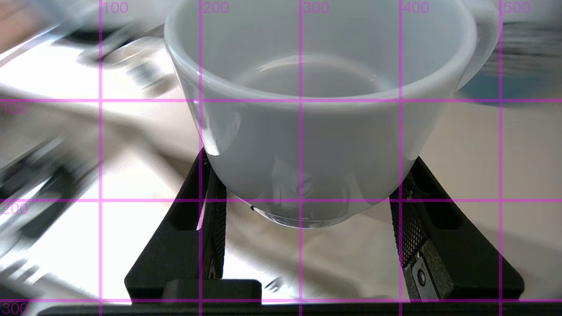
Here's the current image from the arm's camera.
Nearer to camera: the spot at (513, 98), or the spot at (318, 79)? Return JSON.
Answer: {"answer": "spot at (318, 79)"}
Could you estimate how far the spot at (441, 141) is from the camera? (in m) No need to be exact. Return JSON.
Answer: {"answer_m": 0.37}
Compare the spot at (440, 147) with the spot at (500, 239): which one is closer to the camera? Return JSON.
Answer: {"answer": "spot at (500, 239)"}
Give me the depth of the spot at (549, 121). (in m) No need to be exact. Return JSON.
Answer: {"answer_m": 0.35}
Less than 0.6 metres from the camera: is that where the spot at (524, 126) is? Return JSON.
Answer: {"answer": true}
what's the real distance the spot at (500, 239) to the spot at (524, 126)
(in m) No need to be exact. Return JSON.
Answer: {"answer_m": 0.15}
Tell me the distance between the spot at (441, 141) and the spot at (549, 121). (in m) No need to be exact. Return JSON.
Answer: {"answer_m": 0.12}
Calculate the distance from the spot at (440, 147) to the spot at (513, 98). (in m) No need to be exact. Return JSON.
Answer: {"answer_m": 0.13}
